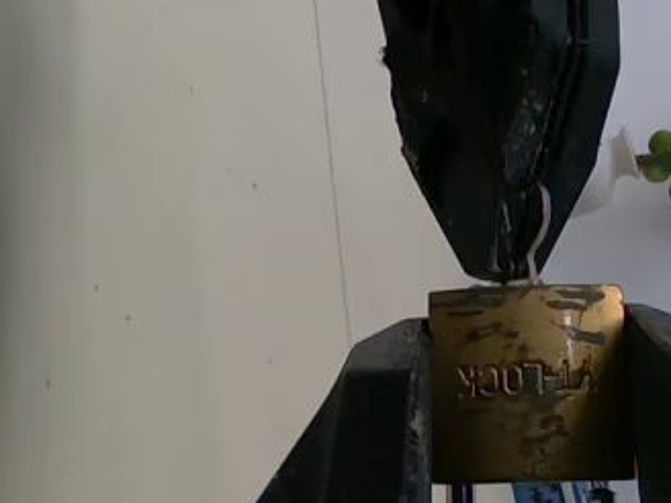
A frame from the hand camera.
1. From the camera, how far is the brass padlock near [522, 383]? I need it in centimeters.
9.2 cm
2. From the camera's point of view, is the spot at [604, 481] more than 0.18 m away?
No
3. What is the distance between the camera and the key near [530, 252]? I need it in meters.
0.108 m
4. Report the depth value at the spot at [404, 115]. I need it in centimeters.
11.3 cm
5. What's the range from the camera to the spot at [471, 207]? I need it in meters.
0.108 m
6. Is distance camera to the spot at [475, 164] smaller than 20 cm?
Yes
